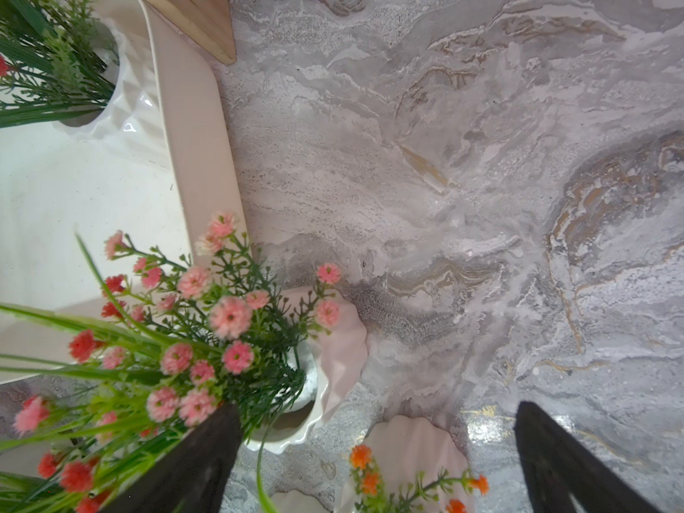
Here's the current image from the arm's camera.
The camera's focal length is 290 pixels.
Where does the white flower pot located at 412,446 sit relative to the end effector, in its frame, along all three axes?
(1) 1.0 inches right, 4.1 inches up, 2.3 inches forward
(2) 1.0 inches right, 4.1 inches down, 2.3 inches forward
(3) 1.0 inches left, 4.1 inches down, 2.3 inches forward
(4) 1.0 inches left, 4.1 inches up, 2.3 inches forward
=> 2
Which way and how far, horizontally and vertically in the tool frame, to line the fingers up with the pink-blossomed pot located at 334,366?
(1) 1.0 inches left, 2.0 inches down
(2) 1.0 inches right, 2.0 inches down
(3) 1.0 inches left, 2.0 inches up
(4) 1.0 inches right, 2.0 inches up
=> 1
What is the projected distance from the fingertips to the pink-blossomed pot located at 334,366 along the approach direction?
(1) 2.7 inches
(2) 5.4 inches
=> 1
